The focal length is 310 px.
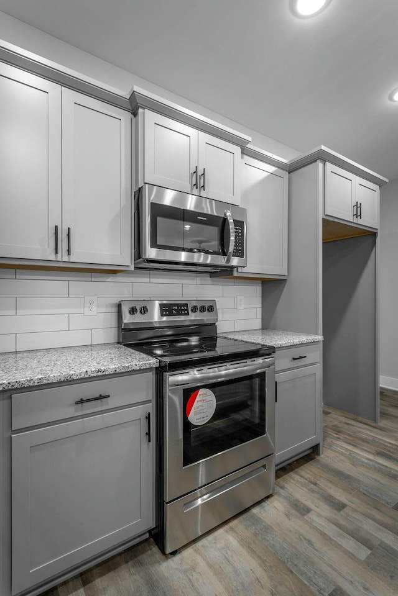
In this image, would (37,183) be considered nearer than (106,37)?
Yes

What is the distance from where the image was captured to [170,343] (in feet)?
6.98

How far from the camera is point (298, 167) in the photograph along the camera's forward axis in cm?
263

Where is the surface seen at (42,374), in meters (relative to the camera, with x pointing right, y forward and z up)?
(-0.63, 1.26, -0.31)

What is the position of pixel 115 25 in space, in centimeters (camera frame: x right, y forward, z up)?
(-49, 183, 161)

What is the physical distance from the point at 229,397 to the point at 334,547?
89 centimetres

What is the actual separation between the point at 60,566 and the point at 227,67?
297 cm

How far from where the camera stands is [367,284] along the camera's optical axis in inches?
125

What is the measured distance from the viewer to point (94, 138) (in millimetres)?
1751

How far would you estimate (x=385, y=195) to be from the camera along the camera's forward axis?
13.8ft

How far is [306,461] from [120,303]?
5.99ft

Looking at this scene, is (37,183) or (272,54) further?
(272,54)

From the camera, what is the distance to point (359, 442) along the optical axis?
8.76ft

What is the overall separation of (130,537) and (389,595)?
3.79ft

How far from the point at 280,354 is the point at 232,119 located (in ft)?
6.98

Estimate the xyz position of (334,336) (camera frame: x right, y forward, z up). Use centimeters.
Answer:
(151, 347, -43)

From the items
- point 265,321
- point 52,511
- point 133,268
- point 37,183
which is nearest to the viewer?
point 52,511

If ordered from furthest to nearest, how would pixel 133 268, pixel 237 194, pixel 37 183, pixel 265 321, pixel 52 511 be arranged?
1. pixel 265 321
2. pixel 237 194
3. pixel 133 268
4. pixel 37 183
5. pixel 52 511

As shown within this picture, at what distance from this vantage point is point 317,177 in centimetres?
249

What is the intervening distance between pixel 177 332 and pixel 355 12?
2.16 m

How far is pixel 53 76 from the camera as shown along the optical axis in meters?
1.60

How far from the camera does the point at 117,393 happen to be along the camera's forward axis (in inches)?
56.2
